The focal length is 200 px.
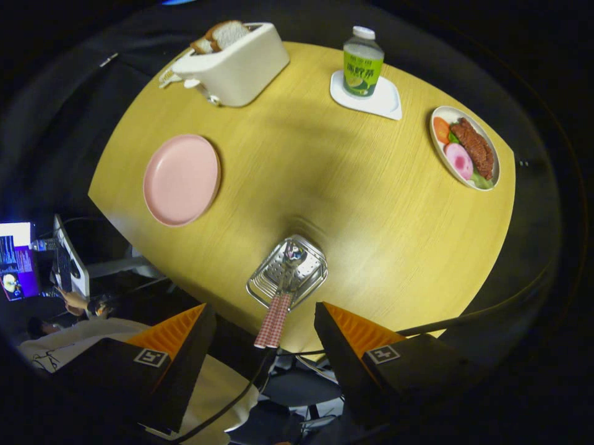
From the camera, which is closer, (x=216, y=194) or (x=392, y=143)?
(x=392, y=143)

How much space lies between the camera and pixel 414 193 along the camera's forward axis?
0.981 ft

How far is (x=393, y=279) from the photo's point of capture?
0.303 meters

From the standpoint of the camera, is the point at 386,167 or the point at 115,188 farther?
the point at 115,188

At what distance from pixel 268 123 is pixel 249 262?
0.982 feet

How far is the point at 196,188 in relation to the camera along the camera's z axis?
0.355 metres

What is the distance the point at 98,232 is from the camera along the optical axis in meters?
0.880

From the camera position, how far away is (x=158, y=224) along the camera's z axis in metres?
0.371

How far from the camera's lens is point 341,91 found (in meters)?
0.307

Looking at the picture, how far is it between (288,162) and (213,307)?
13.92 inches

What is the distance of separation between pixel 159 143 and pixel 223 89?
9.64 inches

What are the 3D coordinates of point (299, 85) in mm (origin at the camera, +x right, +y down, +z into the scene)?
(20, -327, 330)

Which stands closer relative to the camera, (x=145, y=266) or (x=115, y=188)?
(x=115, y=188)

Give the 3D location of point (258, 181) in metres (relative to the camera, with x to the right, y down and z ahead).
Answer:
(-0.066, -0.083, 0.343)

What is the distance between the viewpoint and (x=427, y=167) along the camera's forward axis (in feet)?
0.959

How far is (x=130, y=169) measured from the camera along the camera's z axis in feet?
1.278

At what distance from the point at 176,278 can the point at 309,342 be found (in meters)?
0.316
